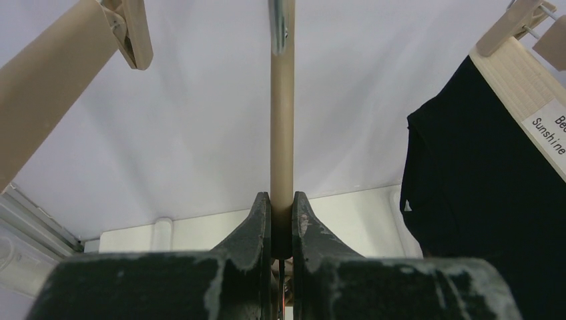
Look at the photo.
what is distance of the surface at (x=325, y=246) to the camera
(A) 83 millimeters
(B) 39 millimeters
A
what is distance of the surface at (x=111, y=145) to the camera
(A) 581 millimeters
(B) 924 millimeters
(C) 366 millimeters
C
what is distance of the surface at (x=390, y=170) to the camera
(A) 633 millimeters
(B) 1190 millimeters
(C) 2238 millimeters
A
